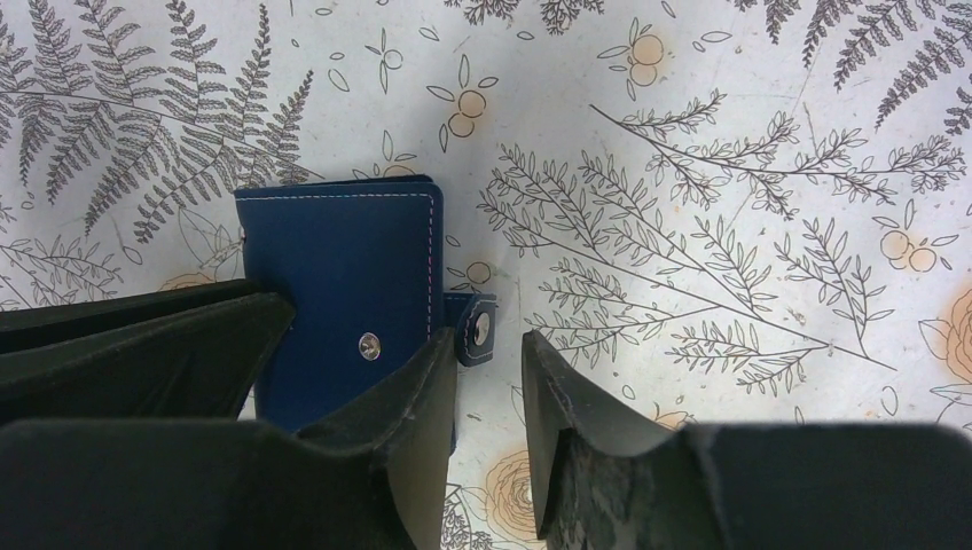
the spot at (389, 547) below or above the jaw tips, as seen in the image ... Below.
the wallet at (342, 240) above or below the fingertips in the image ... Above.
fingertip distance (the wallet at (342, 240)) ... 58 mm.
